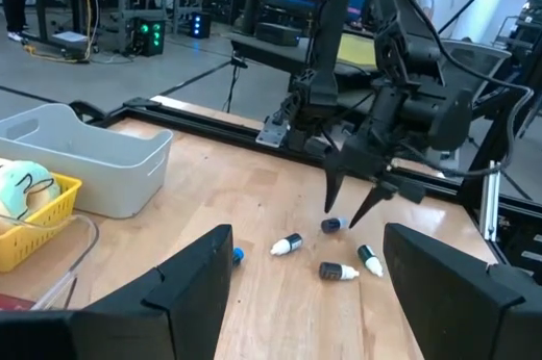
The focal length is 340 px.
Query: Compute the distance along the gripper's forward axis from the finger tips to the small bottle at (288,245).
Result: Projected onto the approach axis, the distance from the fingertips to the small bottle at (288,245) comes to 0.287 meters.
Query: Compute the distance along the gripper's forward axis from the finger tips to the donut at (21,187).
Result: Projected onto the approach axis, the distance from the fingertips to the donut at (21,187) comes to 0.207 meters.
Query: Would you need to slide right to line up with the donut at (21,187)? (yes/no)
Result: No.
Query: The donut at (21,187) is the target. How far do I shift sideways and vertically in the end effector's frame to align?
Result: Aligning the claw with the donut at (21,187) in the gripper's frame takes 0.261 meters to the left and 0.068 meters down.
